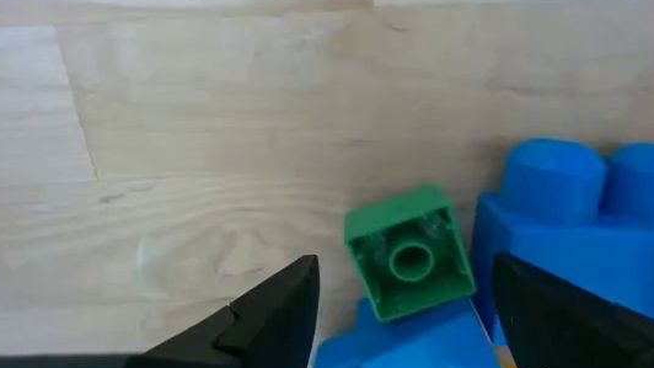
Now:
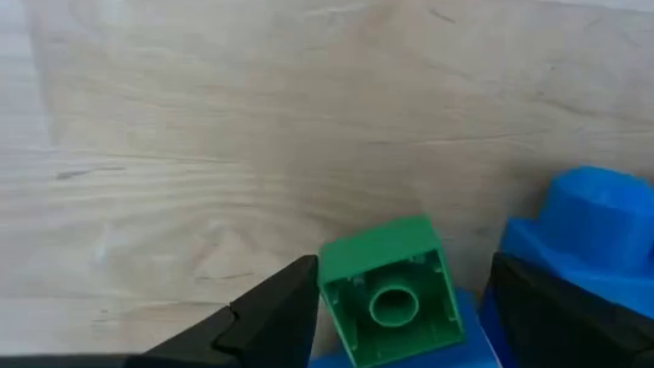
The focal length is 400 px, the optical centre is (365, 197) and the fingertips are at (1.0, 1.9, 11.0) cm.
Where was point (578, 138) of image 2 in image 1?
[531, 115]
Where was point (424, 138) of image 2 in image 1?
[397, 132]
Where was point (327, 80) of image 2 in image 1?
[309, 94]
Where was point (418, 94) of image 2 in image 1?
[387, 96]
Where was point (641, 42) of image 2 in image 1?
[571, 27]
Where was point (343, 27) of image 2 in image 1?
[316, 49]
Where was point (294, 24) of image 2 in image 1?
[275, 52]
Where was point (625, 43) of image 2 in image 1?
[557, 29]
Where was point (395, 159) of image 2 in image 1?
[374, 154]
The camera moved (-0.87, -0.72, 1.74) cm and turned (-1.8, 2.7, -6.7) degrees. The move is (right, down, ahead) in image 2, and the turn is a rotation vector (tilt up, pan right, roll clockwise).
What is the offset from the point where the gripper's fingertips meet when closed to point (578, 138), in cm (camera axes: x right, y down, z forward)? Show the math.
In image 1: (531, 115)
Lens distortion: small
Without the rotation = (531, 115) rotated by (1.8, -2.7, 6.7) degrees = (519, 122)
Disparity in x = 519 - 578 = -59 px
Pixels from centre = 519 - 365 = 154 px
Depth = (focal length * move right - pixels from centre * move ahead) / disparity = (400 * (-0.87) - 154 * 1.74) / (-59) = (-348 - 267.96) / (-59) = -615.96 / (-59) = 10.4 cm
Right of the camera = (x - centre x) * depth / focal length = (578 - 365) * 10.4 / 400 = 5.5 cm
Down from the camera = (y - centre y) * depth / focal length = (138 - 197) * 10.4 / 400 = -1.5 cm
Offset = (right, down, depth) - fingertips = (5.5, -1.5, 10.4) - (1.0, 1.9, 11.0) = (4.5, -3.4, -0.6) cm
Would the fingertips close on that exact spot? no
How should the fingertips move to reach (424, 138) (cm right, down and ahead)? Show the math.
In image 1: (397, 132)
Lens distortion: small
Without the rotation = (397, 132) rotated by (1.8, -2.7, 6.7) degrees = (386, 122)
Disparity in x = 386 - 424 = -38 px
Pixels from centre = 386 - 365 = 21 px
Depth = (focal length * move right - pixels from centre * move ahead) / disparity = (400 * (-0.87) - 21 * 1.74) / (-38) = (-348 - 36.54) / (-38) = -384.54 / (-38) = 10.1 cm
Right of the camera = (x - centre x) * depth / focal length = (424 - 365) * 10.1 / 400 = 1.5 cm
Down from the camera = (y - centre y) * depth / focal length = (138 - 197) * 10.1 / 400 = -1.5 cm
Offset = (right, down, depth) - fingertips = (1.5, -1.5, 10.1) - (1.0, 1.9, 11.0) = (0.5, -3.4, -0.9) cm
Would the fingertips close on that exact spot? no
